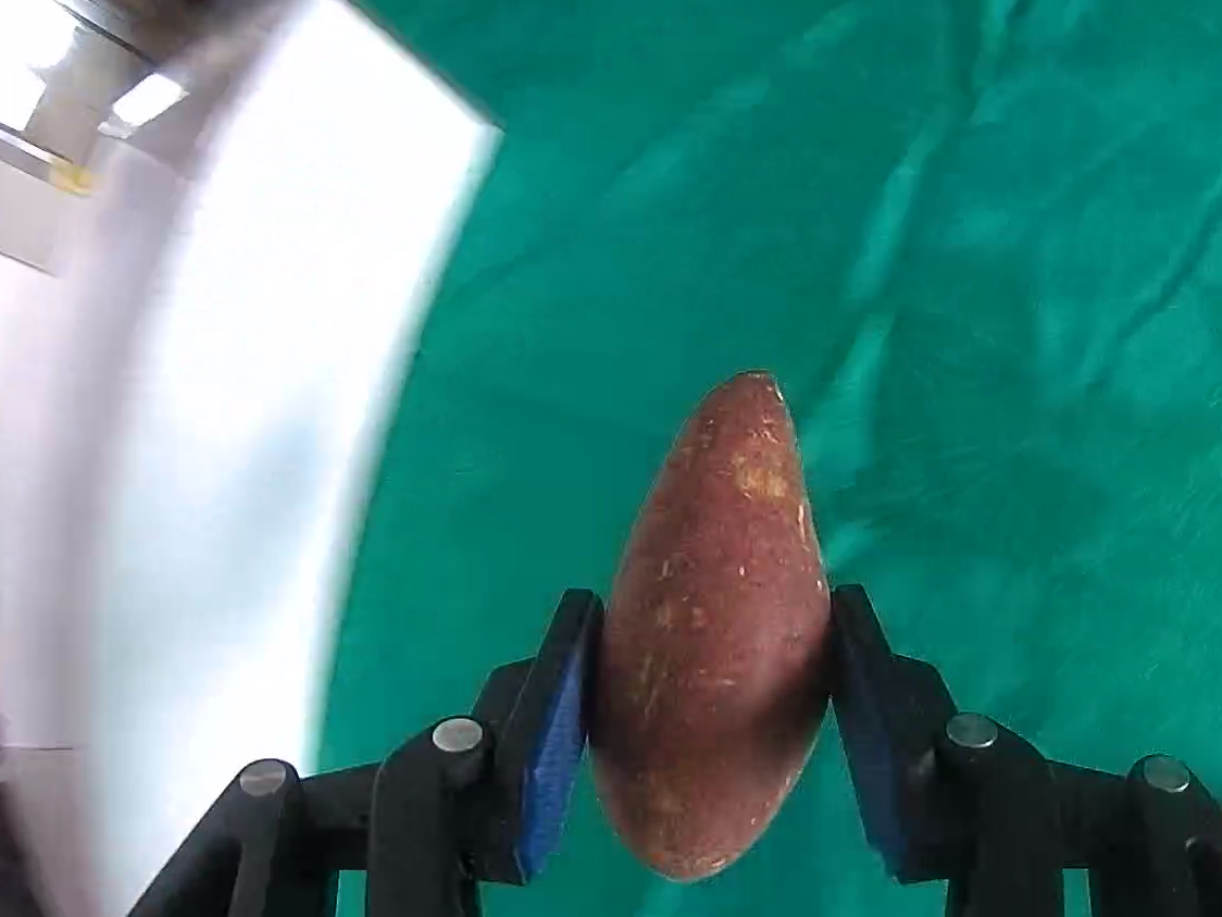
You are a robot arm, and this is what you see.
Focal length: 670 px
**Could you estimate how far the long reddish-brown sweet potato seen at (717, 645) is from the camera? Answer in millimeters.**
~93 millimeters

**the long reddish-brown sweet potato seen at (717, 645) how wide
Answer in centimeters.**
~3.5 centimeters

